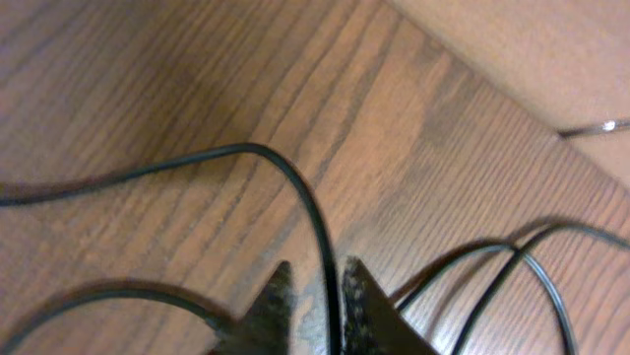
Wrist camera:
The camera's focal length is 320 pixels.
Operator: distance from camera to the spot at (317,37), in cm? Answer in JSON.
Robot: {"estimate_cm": 17.1}
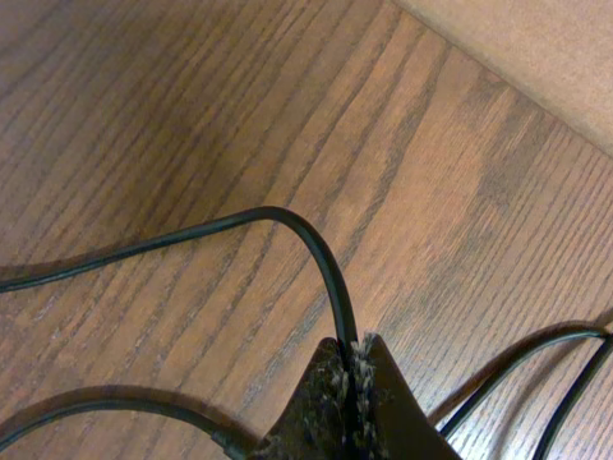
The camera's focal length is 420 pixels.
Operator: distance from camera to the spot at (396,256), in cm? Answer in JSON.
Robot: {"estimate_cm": 17.1}
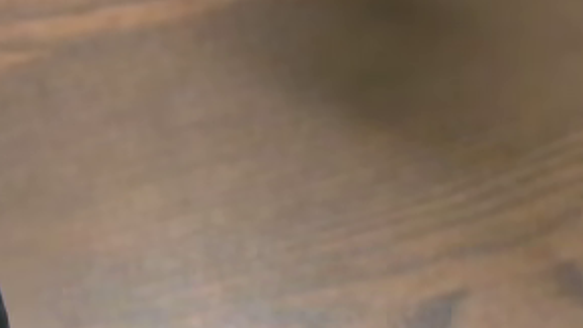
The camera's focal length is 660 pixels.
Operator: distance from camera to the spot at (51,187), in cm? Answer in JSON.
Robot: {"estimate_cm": 36.2}
